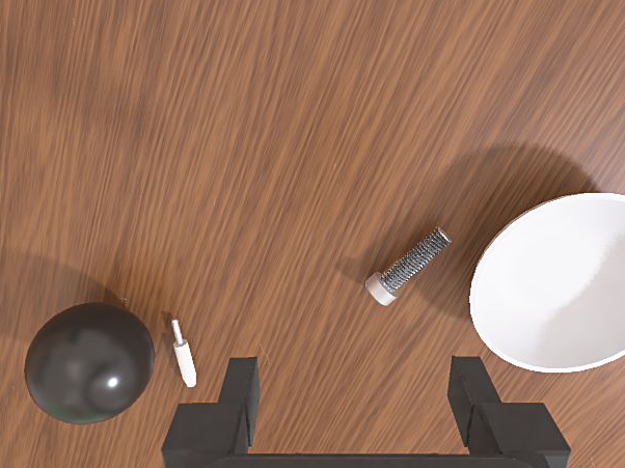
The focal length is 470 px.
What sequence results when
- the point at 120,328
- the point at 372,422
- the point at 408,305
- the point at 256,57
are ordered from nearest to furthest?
1. the point at 256,57
2. the point at 120,328
3. the point at 408,305
4. the point at 372,422

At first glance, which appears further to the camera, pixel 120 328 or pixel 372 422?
pixel 372 422

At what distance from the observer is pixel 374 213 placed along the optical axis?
0.849 feet

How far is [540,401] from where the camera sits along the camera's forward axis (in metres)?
0.31

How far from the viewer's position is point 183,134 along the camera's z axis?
0.24 meters

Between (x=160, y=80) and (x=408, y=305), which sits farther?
(x=408, y=305)

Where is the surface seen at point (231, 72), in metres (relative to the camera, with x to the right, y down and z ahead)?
(-0.040, -0.080, 0.231)

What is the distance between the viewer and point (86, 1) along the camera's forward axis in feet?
0.72

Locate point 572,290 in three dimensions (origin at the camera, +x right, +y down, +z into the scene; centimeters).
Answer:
(15.0, 3.2, 26.9)

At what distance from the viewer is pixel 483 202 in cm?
25.4

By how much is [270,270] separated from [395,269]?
0.07 meters

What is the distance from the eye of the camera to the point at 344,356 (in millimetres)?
299

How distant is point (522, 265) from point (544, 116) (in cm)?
8.2

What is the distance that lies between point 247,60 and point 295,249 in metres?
0.10

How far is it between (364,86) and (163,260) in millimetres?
151

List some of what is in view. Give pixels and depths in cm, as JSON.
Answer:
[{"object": "bolt", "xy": [406, 267], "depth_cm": 25.6}, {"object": "ball", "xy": [89, 363], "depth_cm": 23.5}, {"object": "bowl", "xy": [564, 283], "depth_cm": 26.8}, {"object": "plug", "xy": [184, 356], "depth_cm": 29.3}]

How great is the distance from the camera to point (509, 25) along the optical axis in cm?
21.8

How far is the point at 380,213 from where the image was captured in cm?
25.9
